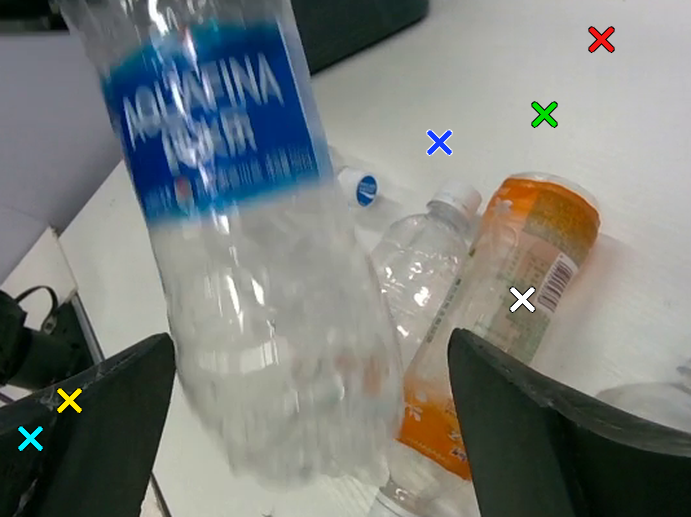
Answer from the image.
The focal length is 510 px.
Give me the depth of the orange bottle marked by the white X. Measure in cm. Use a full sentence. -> The camera depth at the orange bottle marked by the white X is 27.7 cm.
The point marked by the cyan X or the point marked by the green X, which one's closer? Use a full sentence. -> Checking the point marked by the green X against the point marked by the cyan X, the one with less depth is the point marked by the cyan X.
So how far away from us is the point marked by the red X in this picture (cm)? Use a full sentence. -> The distance between the lens and the point marked by the red X is 39.3 cm.
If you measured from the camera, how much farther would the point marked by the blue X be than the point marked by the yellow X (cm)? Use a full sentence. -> The point marked by the blue X sits deeper in the scene than the point marked by the yellow X, by 33.9 cm.
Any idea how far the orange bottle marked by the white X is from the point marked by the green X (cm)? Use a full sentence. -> The distance of the orange bottle marked by the white X from the point marked by the green X is about 17.9 cm.
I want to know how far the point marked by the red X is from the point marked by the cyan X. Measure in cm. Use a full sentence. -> Between the point marked by the red X and the point marked by the cyan X, the distance is 44.2 cm.
